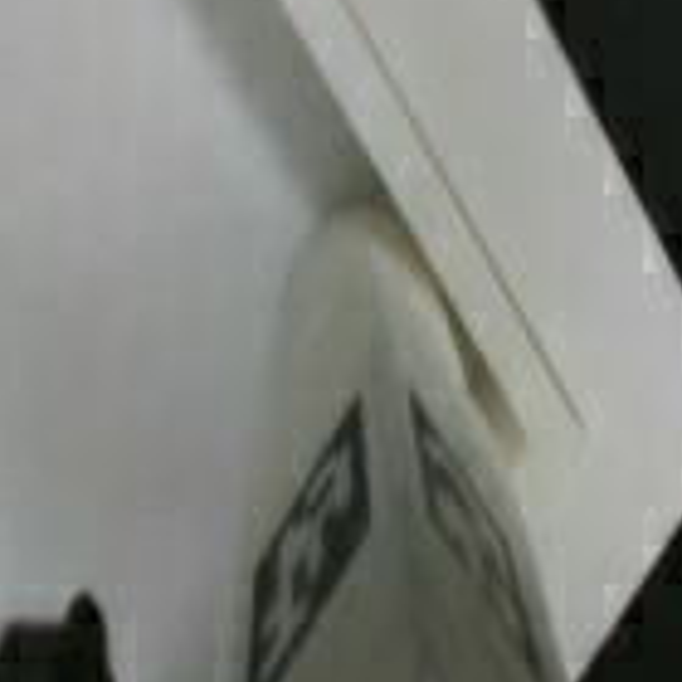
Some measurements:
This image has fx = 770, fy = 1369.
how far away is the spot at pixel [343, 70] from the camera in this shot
About 115 mm.
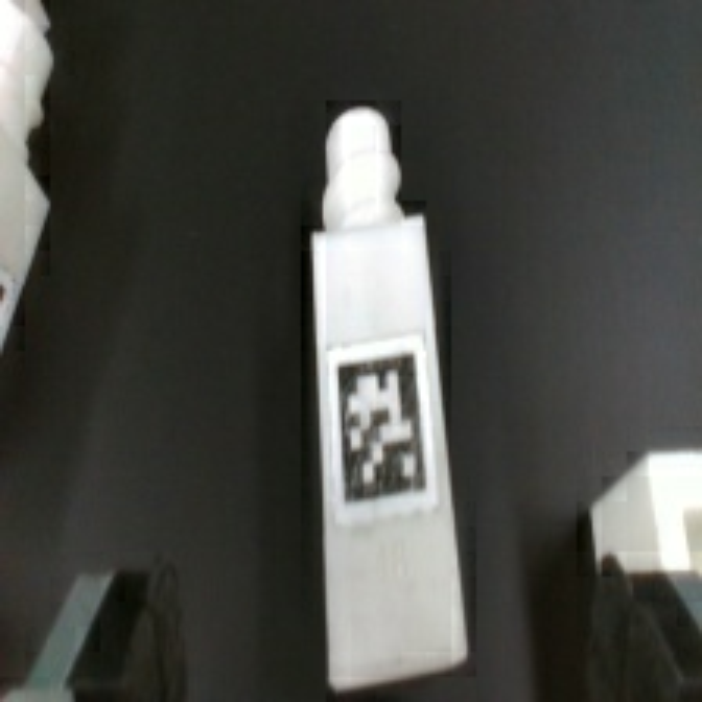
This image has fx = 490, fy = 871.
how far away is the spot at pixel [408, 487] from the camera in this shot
About 116 mm.
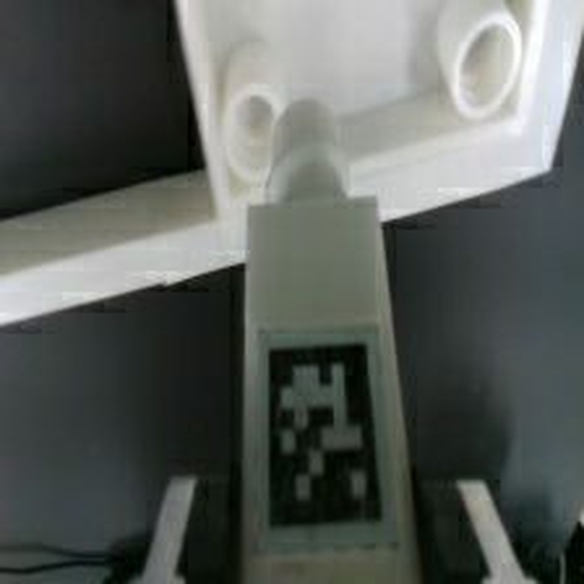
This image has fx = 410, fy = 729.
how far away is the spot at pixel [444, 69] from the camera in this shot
About 213 mm.
